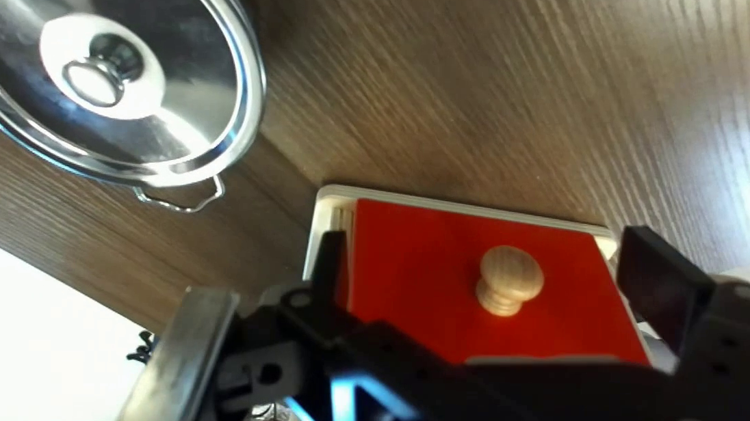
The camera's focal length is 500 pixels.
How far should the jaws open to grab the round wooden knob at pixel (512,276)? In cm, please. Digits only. 2.6
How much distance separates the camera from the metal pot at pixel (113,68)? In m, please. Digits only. 0.156
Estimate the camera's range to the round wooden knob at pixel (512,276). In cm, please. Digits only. 18.1
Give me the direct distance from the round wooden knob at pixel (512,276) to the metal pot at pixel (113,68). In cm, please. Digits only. 14.9
